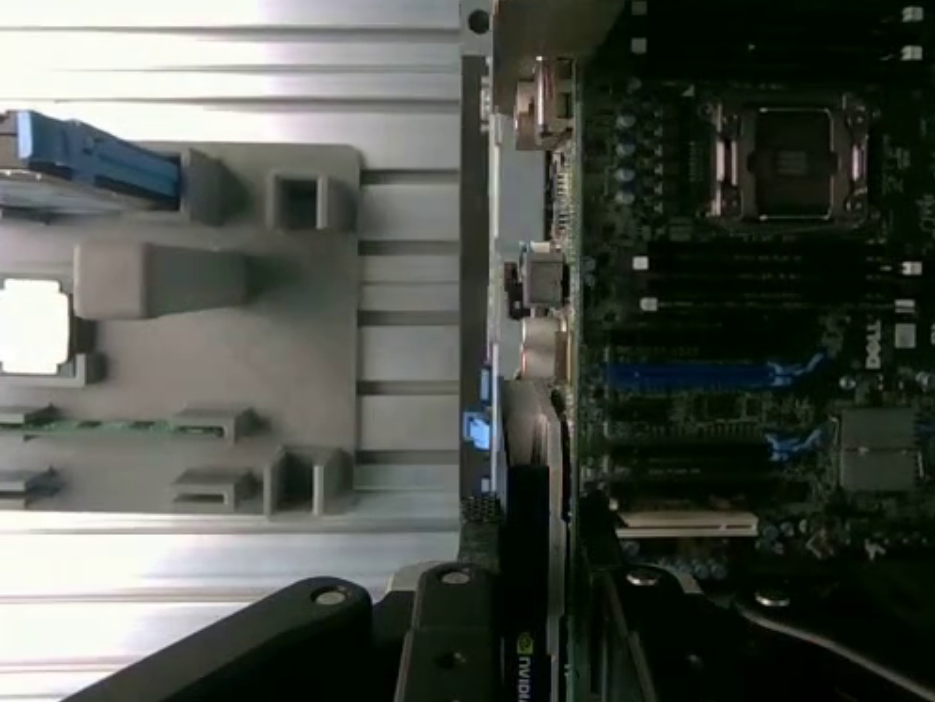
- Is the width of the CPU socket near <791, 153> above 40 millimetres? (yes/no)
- yes
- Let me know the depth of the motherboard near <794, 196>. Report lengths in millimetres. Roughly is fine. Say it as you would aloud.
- four hundred four millimetres
